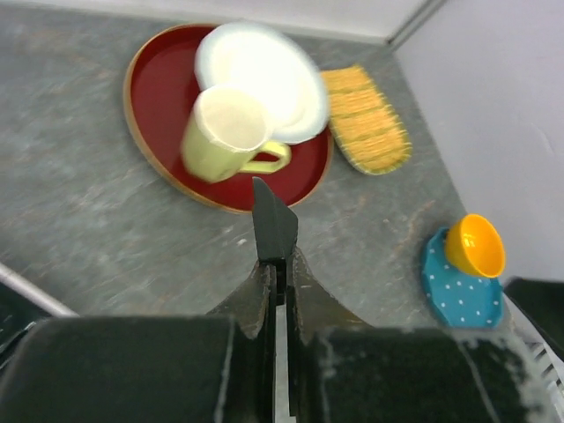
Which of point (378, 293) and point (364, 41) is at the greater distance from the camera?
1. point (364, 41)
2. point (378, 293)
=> 1. point (364, 41)
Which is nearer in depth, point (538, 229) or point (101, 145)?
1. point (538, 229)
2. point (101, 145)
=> 2. point (101, 145)
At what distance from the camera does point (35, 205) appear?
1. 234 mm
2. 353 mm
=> 2. 353 mm
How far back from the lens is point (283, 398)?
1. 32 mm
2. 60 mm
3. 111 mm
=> 3. 111 mm
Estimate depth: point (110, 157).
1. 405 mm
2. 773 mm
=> 1. 405 mm
